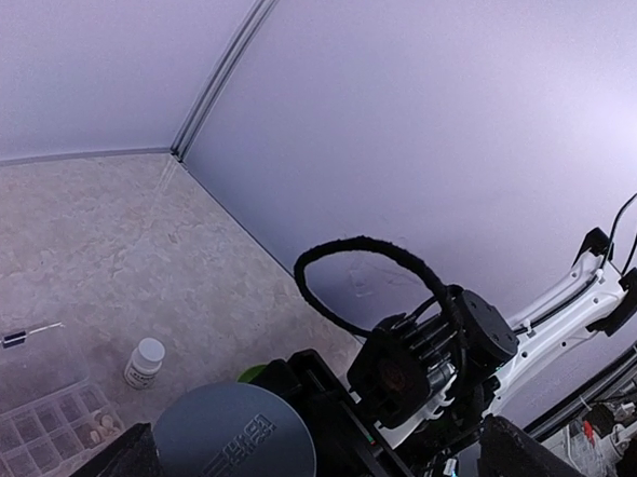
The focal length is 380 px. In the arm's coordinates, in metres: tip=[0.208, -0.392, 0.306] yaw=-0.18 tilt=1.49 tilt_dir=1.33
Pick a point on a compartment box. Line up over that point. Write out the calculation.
Compartment box: pixel (43, 431)
Spot straight below the gripper: (307, 454)
Offset right in the picture ≈ -0.105 m
Offset up in the picture ≈ 0.090 m
Picture right, in the arm's axes = (cos(yaw), sin(yaw)) = (cos(-0.18), sin(-0.18)) = (0.984, -0.179)
Picture up, in the arm's axes = (-sin(yaw), cos(yaw)) = (0.179, 0.984)
Move = offset right · picture right + offset up · picture up = -0.105 · (0.984, -0.179) + 0.090 · (0.179, 0.984) = (-0.087, 0.107) m
Target = tip + move = (0.208, -0.392) + (-0.087, 0.107) = (0.121, -0.285) m
Length of the move = √((-0.087)² + 0.107²) = 0.138 m
Already lined up (within 0.02 m)? 0.138 ≥ 0.02, so no
